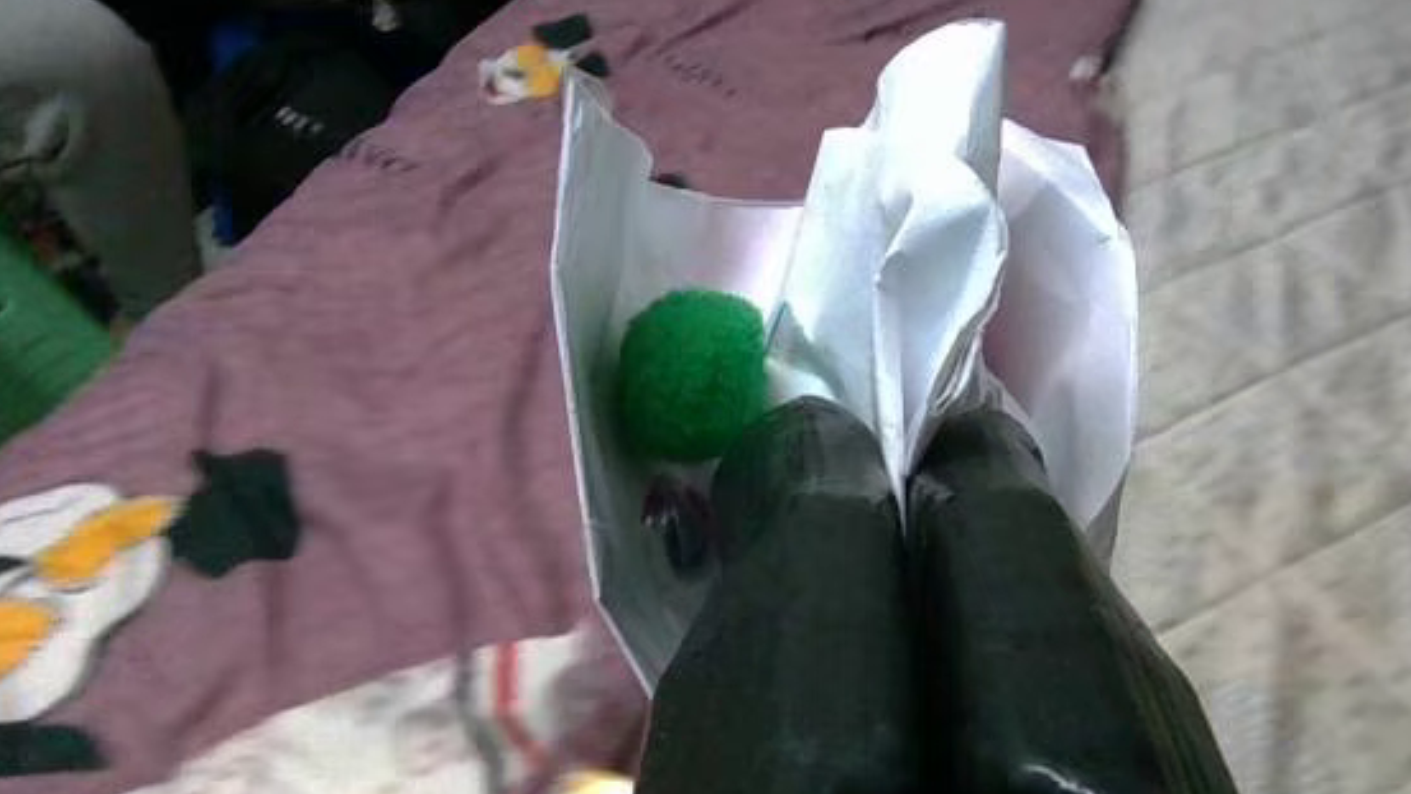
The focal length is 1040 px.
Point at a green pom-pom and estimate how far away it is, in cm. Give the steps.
Location: (692, 351)
Endpoints: (691, 292), (691, 460)
Apparent span = 460 - 292 = 168 px
Physical span: about 1.7 cm
Depth = focal length * physical span / apparent span = 1040 * 1.7 / 168 = 10.5 cm
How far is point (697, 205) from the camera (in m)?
0.124
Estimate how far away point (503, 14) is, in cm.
104.2
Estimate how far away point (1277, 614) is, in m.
0.456
